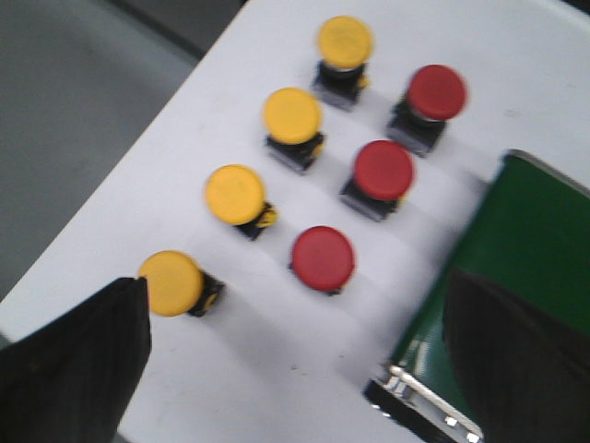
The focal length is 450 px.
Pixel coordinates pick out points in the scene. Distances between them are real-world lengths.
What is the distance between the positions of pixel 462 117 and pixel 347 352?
0.20 m

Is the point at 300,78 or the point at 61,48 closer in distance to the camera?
the point at 300,78

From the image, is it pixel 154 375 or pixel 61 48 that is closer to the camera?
pixel 154 375

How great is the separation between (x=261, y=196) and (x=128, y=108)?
1028 millimetres

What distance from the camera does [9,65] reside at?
121.3 cm

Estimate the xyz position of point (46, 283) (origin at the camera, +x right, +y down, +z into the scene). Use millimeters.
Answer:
(-185, 61, 338)

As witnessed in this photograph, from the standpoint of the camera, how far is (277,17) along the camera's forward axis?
15.26 inches

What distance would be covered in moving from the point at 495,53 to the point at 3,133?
1212 mm

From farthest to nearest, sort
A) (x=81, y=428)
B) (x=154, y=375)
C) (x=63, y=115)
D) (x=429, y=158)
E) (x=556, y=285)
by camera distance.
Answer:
(x=63, y=115), (x=429, y=158), (x=154, y=375), (x=556, y=285), (x=81, y=428)

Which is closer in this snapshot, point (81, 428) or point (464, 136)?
point (81, 428)

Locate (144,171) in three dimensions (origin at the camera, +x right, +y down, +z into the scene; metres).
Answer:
(-0.119, -0.024, 0.357)

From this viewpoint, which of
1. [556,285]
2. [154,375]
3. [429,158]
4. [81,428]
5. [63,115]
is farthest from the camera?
[63,115]

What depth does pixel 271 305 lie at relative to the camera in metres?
0.33

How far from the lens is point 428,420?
0.25 m

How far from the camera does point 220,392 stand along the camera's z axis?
318mm

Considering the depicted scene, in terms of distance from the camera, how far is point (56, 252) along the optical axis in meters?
0.34

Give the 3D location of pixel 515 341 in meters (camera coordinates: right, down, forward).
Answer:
(0.040, 0.026, 0.083)

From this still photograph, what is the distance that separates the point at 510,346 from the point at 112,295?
7.8 centimetres

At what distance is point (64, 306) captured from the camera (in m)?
0.33

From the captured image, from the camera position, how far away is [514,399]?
3.23 inches

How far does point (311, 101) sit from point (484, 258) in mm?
142

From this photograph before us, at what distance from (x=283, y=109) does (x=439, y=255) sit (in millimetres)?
159

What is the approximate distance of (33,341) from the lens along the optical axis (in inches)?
2.92
